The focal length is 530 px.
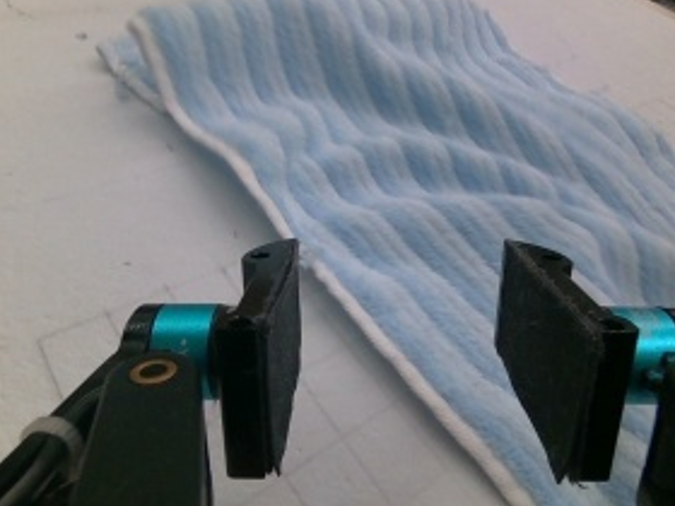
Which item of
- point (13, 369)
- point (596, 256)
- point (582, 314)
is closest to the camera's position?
point (582, 314)

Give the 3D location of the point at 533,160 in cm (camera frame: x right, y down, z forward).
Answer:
(10.0, -4.7, 26.4)

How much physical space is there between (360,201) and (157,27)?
121 millimetres

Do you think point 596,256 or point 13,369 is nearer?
point 13,369

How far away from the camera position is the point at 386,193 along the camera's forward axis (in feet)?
0.741

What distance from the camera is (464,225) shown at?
0.215m

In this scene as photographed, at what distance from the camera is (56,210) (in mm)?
187

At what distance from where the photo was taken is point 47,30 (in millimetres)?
269

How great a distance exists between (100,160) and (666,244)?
0.806 ft

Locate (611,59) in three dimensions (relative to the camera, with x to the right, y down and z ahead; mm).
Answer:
(209, -148, 393)

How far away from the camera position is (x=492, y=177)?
246 mm

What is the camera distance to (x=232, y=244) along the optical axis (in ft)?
0.629

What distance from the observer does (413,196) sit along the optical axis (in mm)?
227

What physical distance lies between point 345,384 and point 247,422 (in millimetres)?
89

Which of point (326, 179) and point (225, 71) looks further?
point (225, 71)

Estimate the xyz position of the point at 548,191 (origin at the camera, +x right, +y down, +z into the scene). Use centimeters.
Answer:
(10.1, -2.9, 24.8)

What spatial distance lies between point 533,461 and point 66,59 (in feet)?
0.867

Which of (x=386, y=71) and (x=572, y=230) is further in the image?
(x=386, y=71)

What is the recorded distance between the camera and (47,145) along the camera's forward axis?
0.687 ft

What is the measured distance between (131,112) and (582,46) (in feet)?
1.106

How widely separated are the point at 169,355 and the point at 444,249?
0.490 feet

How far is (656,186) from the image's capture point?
0.893 ft

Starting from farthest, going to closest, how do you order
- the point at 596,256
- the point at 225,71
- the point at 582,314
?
the point at 225,71 > the point at 596,256 > the point at 582,314
